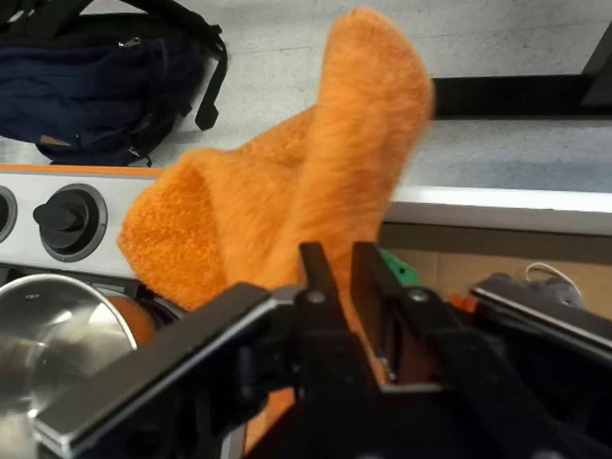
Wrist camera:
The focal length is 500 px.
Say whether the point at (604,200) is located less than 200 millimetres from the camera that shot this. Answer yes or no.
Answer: no
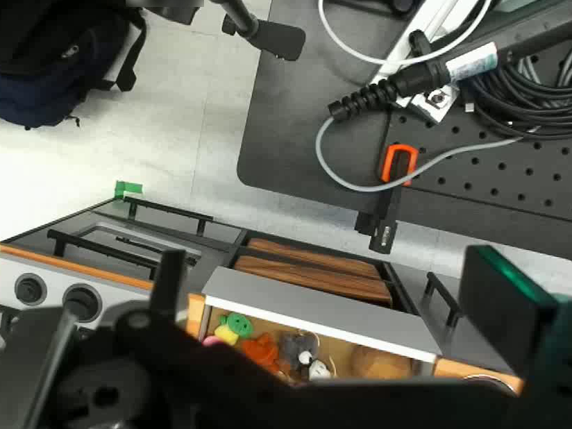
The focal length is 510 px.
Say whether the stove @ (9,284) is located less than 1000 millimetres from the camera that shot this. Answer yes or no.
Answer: yes
